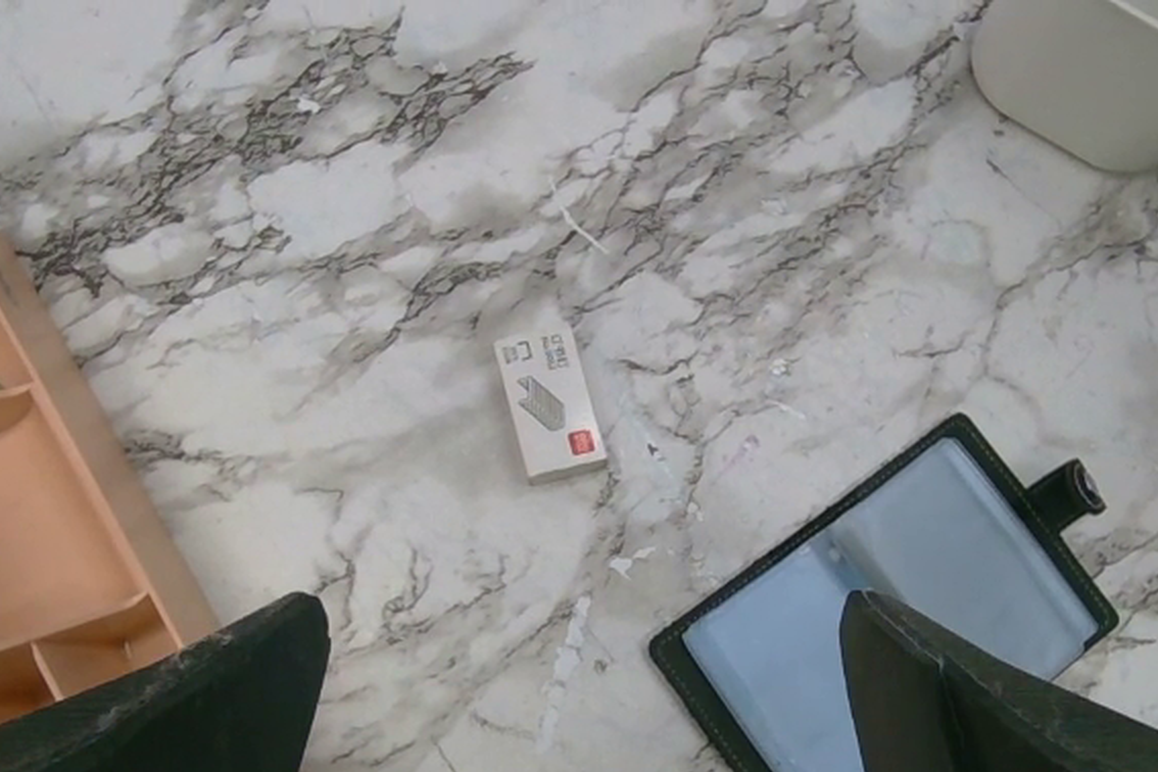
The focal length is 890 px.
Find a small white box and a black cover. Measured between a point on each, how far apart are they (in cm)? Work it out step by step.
Small white box: at (548, 397), depth ≈ 32.5 cm
Black cover: at (1065, 489), depth ≈ 34.5 cm
Offset across the image ≈ 20.3 cm
Depth offset = 34.5 − 32.5 = 2.0 cm
Distance = √(offset across the image² + depth offset²) = √(20.3² + 2.0²) = 20.4 cm
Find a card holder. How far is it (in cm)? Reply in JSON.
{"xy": [842, 556], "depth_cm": 33.3}
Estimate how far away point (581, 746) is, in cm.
32.3
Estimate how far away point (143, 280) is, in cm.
33.6
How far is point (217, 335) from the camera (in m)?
0.34
